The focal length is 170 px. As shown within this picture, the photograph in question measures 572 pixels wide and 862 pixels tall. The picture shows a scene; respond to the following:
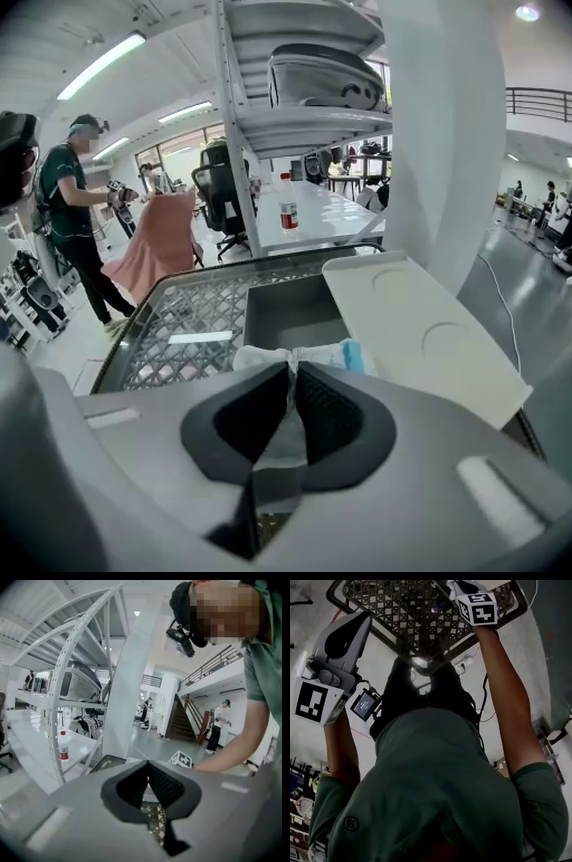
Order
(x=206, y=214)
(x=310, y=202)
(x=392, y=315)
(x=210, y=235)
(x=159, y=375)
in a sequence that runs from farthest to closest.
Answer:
(x=210, y=235)
(x=206, y=214)
(x=310, y=202)
(x=159, y=375)
(x=392, y=315)

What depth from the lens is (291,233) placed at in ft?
2.005

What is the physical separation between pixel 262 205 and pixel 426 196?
3.466 feet

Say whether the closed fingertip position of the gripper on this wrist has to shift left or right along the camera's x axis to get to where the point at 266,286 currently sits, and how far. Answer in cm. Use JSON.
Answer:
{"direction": "left", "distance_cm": 2.7}

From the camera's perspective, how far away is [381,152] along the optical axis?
2.154 meters

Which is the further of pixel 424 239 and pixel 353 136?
pixel 353 136

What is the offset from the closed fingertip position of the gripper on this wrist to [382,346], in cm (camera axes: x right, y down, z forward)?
(8.7, 0.5, 2.7)

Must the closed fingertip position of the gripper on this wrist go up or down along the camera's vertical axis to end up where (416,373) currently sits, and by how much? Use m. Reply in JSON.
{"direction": "down", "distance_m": 0.023}

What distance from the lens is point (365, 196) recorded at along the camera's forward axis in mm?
1011

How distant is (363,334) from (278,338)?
122mm

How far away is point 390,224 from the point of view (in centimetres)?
46.2

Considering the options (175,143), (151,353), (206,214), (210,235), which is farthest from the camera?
(175,143)

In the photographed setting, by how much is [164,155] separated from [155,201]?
5.524m

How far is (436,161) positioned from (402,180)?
0.403 feet

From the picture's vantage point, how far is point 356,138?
26.85 inches

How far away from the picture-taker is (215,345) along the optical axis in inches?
10.10

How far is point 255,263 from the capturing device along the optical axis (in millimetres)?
424

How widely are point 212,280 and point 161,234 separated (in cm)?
74.5

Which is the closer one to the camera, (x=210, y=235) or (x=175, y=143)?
(x=210, y=235)

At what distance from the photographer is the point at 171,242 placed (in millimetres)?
918

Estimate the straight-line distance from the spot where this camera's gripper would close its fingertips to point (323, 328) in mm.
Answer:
135

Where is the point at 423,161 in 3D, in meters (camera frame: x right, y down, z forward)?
(0.315, -0.291, 0.267)

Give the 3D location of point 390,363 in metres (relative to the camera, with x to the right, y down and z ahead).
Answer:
(0.088, 0.067, 0.122)

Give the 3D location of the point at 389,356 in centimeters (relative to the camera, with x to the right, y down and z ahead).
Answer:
(8.9, 6.2, 12.6)

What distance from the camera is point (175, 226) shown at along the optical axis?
896 millimetres

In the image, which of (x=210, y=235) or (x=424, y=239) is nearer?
(x=424, y=239)

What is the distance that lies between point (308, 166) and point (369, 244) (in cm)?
349.5
